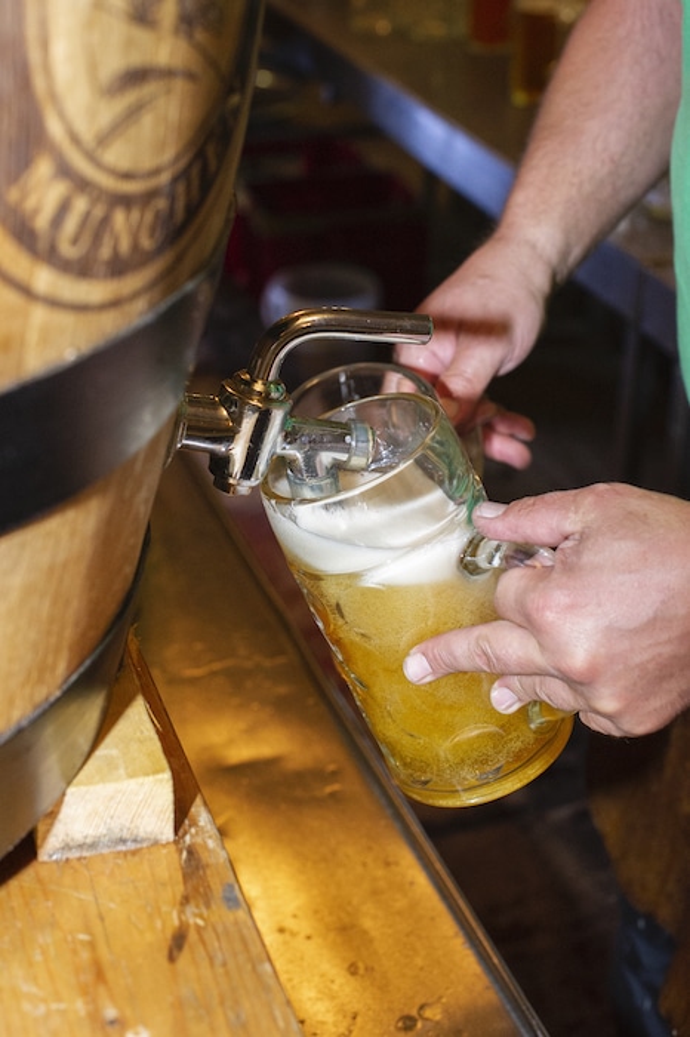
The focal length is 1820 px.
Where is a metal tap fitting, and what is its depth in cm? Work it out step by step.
Location: (268, 402)
Opposite edges: (209, 461), (404, 313)
Size in pixels = sqrt((404 - 209)^2 + (461 - 313)^2) = 245 px
True size ≈ 9.9 cm
Distance = focal length * true size / size in pixels = 1820 * 9.9 / 245 = 73.5 cm
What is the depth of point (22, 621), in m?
0.647
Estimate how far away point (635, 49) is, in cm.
112.6
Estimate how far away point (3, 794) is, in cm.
70.4
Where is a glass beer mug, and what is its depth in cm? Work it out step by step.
Location: (409, 585)
Opposite edges: (338, 372), (476, 799)
Size in pixels = sqrt((476 - 338)^2 + (799 - 372)^2) = 449 px
True size ≈ 19.6 cm
Distance = focal length * true size / size in pixels = 1820 * 19.6 / 449 = 79.4 cm
